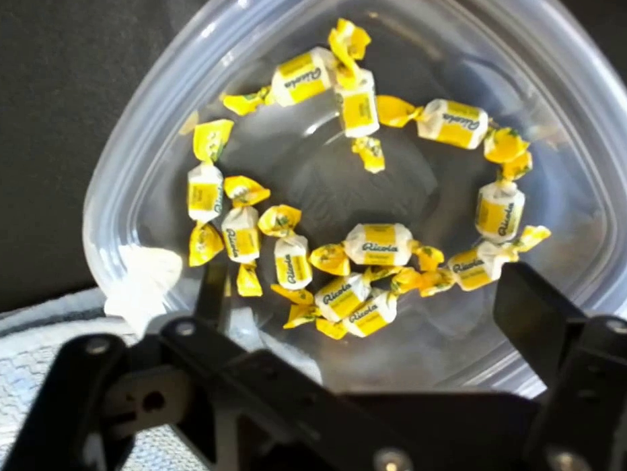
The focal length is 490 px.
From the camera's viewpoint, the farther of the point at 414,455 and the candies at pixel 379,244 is the candies at pixel 379,244.
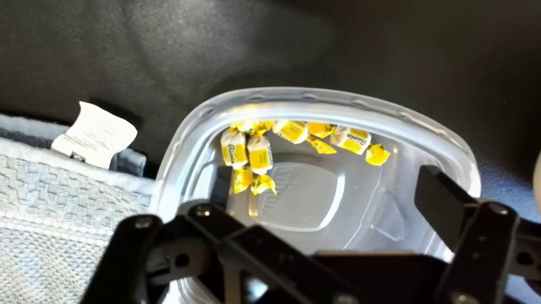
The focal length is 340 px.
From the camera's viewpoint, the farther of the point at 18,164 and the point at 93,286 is the point at 18,164.
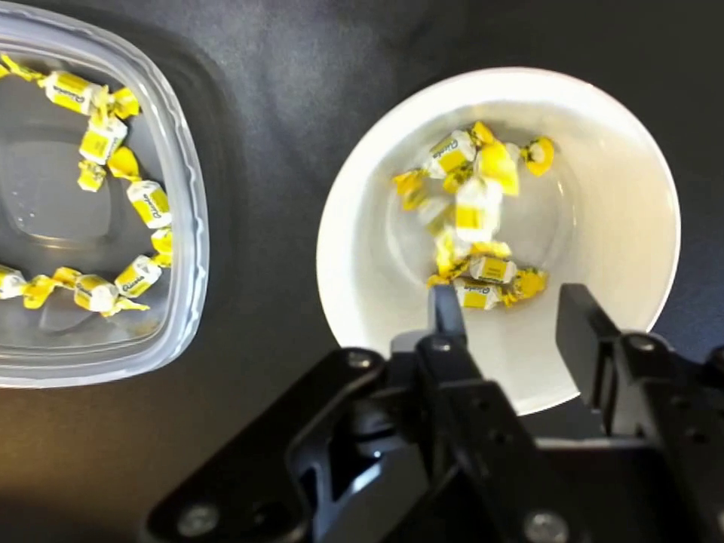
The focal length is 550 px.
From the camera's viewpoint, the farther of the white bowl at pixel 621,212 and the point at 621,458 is the white bowl at pixel 621,212.
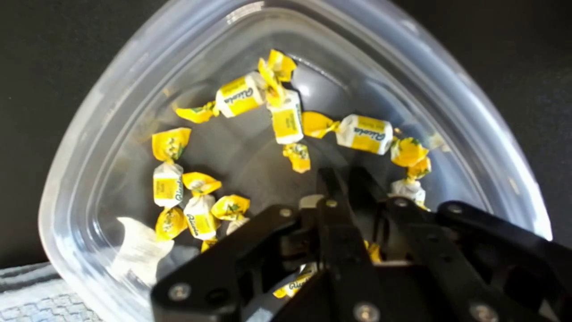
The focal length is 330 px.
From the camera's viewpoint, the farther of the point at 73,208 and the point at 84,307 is the point at 84,307.
